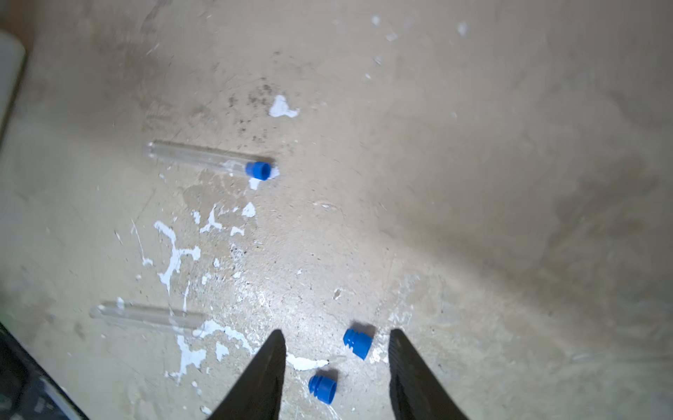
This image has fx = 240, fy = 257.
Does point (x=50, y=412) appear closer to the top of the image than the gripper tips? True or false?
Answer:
False
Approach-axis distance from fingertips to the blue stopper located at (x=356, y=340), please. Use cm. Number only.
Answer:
5.6
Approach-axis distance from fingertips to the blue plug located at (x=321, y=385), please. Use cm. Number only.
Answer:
4.4
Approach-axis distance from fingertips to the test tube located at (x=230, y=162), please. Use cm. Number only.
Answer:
15.9
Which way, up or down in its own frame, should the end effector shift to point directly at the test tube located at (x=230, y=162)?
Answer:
up
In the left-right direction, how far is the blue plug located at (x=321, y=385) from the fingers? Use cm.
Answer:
1.2 left
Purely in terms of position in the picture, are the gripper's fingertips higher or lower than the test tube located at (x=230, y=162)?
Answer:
Lower
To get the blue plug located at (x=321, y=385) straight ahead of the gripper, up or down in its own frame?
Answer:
down
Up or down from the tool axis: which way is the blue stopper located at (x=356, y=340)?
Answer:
down
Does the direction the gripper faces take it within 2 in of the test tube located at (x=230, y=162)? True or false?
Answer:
False
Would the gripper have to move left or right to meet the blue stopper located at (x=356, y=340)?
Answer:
right
